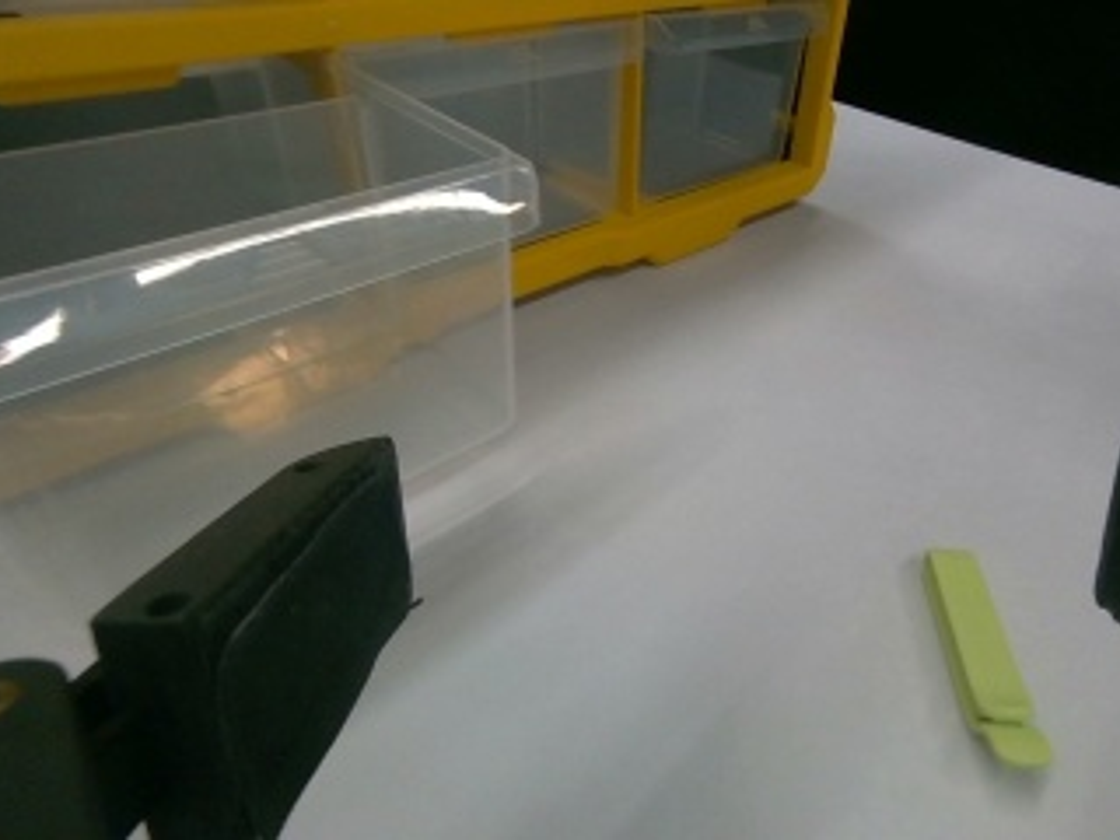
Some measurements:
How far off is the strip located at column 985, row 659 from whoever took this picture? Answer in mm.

Approx. 188 mm.

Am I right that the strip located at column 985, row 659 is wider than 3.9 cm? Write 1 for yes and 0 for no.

0

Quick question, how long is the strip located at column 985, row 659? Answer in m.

Approx. 0.061 m.

